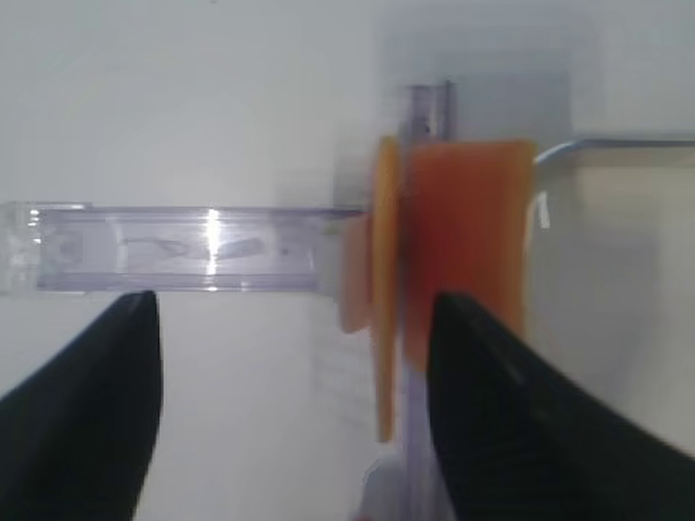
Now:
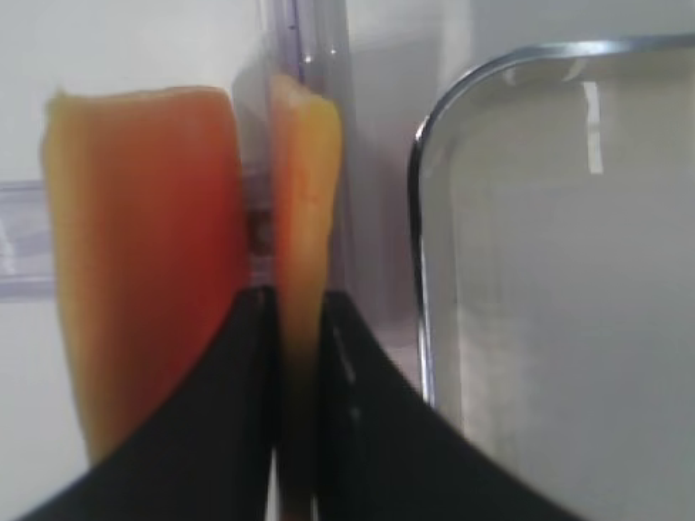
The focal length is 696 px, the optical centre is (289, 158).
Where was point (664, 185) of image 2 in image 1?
[653, 240]
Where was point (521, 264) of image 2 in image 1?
[562, 287]
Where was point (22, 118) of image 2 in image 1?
[227, 163]
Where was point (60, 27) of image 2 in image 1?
[266, 105]
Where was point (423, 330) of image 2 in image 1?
hidden
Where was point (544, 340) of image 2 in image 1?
[574, 341]
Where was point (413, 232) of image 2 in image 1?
hidden
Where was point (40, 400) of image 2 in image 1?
[204, 371]
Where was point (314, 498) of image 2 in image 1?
moved
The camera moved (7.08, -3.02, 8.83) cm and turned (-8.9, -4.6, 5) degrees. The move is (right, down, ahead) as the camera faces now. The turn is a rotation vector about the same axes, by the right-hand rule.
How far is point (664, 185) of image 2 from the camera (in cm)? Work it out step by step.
Match in image 1: (653, 240)
Lens distortion: small
With the camera's turn undone = (653, 240) rotated by (8.9, 4.6, -5) degrees = (728, 97)
Shift in y = 97 − 185 = -88 px
Pixels from centre = 97 − 158 = -61 px
Depth = (focal length × move down − pixels from centre × move ahead) / shift = (696 × (-3.02) − (-61) × 8.83) / (-88) = (-2101.92 − (-538.63)) / (-88) = -1563.29 / (-88) = 17.8 cm
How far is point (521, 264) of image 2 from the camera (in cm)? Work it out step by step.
Match in image 1: (562, 287)
Lens distortion: small
With the camera's turn undone = (562, 287) rotated by (8.9, 4.6, -5) degrees = (630, 153)
Shift in y = 153 − 264 = -111 px
Pixels from centre = 153 − 158 = -5 px
Depth = (focal length × move down − pixels from centre × move ahead) / shift = (696 × (-3.02) − (-5) × 8.83) / (-111) = (-2101.92 − (-44.15)) / (-111) = -2057.77 / (-111) = 18.5 cm
